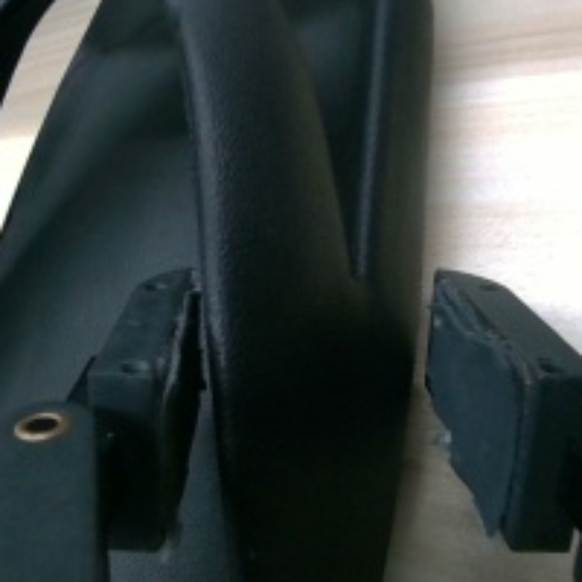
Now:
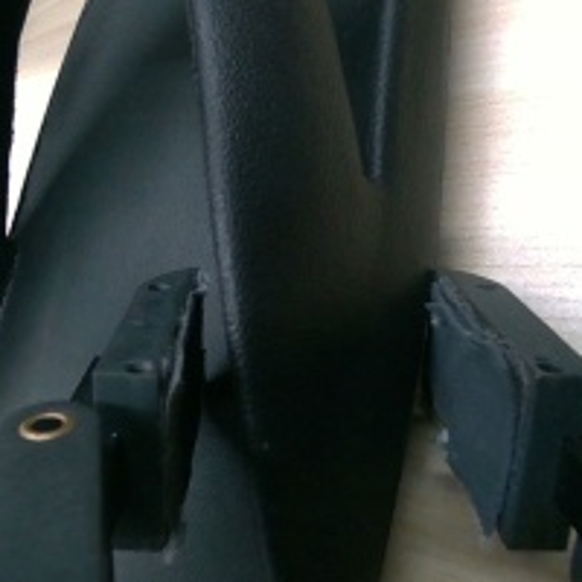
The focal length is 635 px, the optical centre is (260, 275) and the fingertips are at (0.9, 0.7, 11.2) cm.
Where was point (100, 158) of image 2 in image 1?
[73, 237]
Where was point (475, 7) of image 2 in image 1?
[450, 120]
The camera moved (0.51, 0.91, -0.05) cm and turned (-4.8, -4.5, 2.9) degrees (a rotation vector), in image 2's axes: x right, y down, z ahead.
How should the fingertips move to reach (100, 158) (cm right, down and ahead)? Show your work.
Match in image 1: (73, 237)
Lens distortion: small
With the camera's turn undone = (73, 237) rotated by (4.8, 4.5, -2.9) degrees = (122, 193)
Shift in y = 193 − 158 = 35 px
Pixels from centre = 193 − 275 = -82 px
Depth = (focal length × move down − pixels from centre × move ahead) ÷ shift = (635 × 0.91 − (-82) × (-0.05)) ÷ 35 = (577.85 − 4.1) ÷ 35 = 573.75 ÷ 35 = 16.4 cm
Right of the camera = (x − centre x) × depth ÷ focal length = (100 − 260) × 16.4 ÷ 635 = -4.1 cm
Down from the camera = (y − centre y) × depth ÷ focal length = (158 − 275) × 16.4 ÷ 635 = -3.0 cm
Offset = (right, down, depth) − fingertips = (-4.1, -3.0, 16.4) − (0.9, 0.7, 11.2) = (-5.0, -3.7, 5.2) cm
Between the fingers? no
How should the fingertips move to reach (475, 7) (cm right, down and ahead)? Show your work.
Match in image 1: (450, 120)
Lens distortion: small
With the camera's turn undone = (450, 120) rotated by (4.8, 4.5, -2.9) degrees = (501, 46)
Shift in y = 46 − 7 = 39 px
Pixels from centre = 46 − 275 = -229 px
Depth = (focal length × move down − pixels from centre × move ahead) ÷ shift = (635 × 0.91 − (-229) × (-0.05)) ÷ 39 = (577.85 − 11.45) ÷ 39 = 566.4 ÷ 39 = 14.5 cm
Right of the camera = (x − centre x) × depth ÷ focal length = (475 − 260) × 14.5 ÷ 635 = 4.9 cm
Down from the camera = (y − centre y) × depth ÷ focal length = (7 − 275) × 14.5 ÷ 635 = -6.1 cm
Offset = (right, down, depth) − fingertips = (4.9, -6.1, 14.5) − (0.9, 0.7, 11.2) = (4.0, -6.8, 3.3) cm
Between the fingers? no
